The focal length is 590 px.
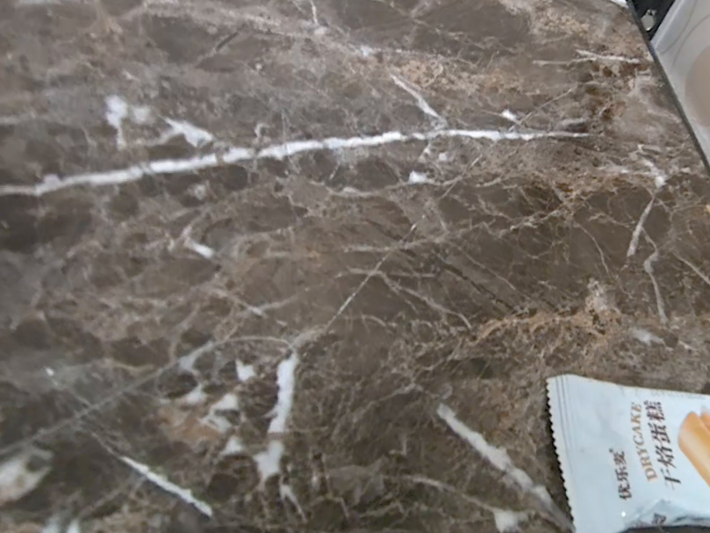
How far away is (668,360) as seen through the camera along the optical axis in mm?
238

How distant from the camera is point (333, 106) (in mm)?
289

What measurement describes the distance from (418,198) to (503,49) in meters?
0.128

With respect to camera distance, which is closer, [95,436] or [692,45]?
[95,436]

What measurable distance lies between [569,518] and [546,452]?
0.071ft

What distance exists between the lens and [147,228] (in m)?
0.241

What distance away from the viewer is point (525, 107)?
0.309m

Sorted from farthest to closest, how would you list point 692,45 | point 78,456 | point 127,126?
point 692,45
point 127,126
point 78,456

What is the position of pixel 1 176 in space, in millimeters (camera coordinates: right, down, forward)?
(-122, -32, 246)

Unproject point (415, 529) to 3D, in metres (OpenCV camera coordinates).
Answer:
(0.022, 0.077, 0.195)

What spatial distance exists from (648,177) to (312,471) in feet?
0.726

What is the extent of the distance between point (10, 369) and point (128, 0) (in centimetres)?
17.5

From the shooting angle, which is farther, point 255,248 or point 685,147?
point 685,147

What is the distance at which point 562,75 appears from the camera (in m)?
0.330

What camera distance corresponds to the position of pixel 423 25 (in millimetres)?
332

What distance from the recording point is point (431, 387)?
220mm

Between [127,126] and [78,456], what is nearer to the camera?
[78,456]

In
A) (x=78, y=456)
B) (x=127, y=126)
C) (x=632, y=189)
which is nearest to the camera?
(x=78, y=456)

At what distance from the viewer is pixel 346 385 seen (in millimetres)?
217

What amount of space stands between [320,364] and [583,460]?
0.098 metres

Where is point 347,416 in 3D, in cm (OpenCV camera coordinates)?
(0.0, 4.7, 21.2)

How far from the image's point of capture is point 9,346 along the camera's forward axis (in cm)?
21.4

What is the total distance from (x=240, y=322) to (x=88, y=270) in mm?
53
